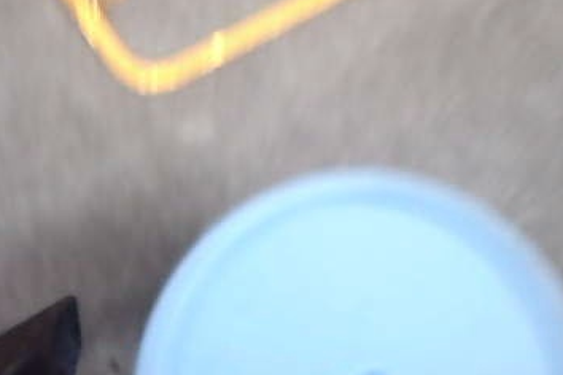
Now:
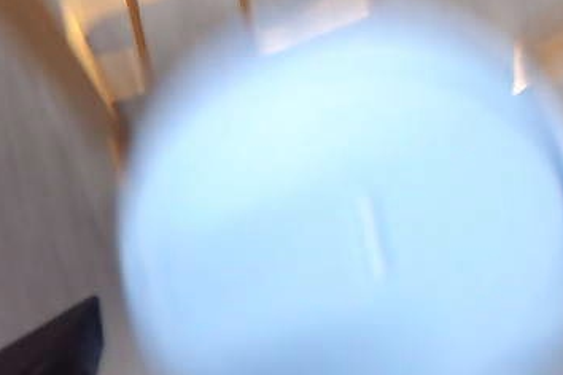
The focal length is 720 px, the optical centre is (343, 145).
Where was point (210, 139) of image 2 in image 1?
moved
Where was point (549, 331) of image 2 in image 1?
moved
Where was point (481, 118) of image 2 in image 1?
moved
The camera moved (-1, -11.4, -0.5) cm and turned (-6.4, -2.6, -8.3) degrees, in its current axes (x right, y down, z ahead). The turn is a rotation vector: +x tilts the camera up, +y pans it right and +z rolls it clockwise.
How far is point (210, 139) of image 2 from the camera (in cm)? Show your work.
Same point in image 1: it moved, so can't triangulate
Depth by eye ≈ 8.2 cm
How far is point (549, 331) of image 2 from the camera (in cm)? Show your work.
Same point in image 1: it moved, so can't triangulate
Depth by eye ≈ 10.9 cm
